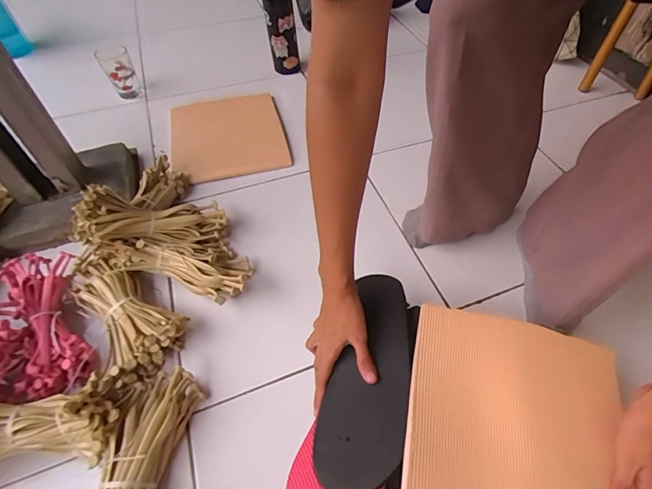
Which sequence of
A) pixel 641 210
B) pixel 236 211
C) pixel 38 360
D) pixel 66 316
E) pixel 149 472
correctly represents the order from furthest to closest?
pixel 236 211
pixel 66 316
pixel 38 360
pixel 149 472
pixel 641 210

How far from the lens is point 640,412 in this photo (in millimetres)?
322

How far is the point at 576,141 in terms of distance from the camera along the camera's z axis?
965 mm

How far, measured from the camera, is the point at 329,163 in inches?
13.65

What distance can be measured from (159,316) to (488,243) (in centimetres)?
54.6

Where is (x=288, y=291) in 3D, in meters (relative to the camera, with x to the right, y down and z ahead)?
(-0.060, 0.079, 0.647)

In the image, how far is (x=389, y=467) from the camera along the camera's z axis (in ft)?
1.202

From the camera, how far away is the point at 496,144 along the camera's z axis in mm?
486

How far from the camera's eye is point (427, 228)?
1.893ft

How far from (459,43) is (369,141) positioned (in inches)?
5.98

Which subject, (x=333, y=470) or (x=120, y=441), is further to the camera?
(x=120, y=441)

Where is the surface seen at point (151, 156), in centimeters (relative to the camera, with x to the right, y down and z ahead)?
(-35.5, -18.3, 83.2)

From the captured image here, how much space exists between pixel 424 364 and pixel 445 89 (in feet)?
0.999

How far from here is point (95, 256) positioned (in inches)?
24.88

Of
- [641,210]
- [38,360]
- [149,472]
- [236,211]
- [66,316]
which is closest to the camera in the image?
[641,210]

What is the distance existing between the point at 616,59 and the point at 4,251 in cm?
137.7

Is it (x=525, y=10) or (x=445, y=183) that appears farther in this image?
(x=445, y=183)

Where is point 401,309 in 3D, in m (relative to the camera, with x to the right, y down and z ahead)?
(0.096, 0.082, 0.469)

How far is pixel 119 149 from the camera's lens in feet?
2.697

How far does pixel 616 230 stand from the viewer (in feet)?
1.297

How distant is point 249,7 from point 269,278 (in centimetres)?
128.3

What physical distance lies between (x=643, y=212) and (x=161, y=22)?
1364mm

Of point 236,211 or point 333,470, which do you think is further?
point 236,211
